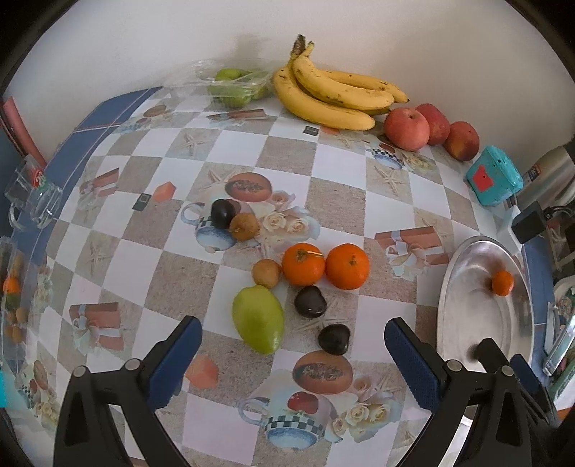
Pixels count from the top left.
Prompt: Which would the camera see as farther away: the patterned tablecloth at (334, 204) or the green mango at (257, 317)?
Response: the patterned tablecloth

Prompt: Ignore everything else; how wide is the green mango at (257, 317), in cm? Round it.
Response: 4 centimetres

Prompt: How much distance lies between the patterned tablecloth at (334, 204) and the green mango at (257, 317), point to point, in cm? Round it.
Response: 14 centimetres

